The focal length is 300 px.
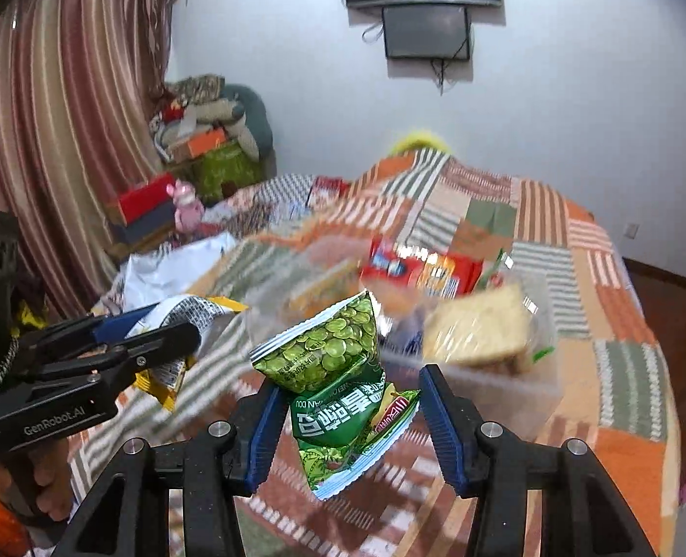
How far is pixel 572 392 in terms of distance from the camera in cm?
19.2

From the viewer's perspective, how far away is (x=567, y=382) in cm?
20.3

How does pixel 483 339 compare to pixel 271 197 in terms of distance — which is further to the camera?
pixel 271 197

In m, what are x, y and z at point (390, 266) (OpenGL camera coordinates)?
(0.044, 0.011, -0.278)

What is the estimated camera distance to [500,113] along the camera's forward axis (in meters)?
1.119

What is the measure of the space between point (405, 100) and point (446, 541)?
156.3cm

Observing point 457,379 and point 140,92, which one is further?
point 140,92

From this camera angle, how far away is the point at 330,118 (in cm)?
147.2

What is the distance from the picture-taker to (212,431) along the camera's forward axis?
7.1 cm

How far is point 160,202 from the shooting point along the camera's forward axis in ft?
3.250

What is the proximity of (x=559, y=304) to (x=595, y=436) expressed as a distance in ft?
0.723

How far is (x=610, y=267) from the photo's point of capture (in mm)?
378

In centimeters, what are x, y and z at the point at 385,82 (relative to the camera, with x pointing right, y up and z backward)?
(19.9, 97.0, -125.0)

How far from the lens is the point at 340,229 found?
0.547m

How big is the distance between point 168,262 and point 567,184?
170.4 centimetres

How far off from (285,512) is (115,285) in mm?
893

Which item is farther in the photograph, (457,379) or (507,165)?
(507,165)
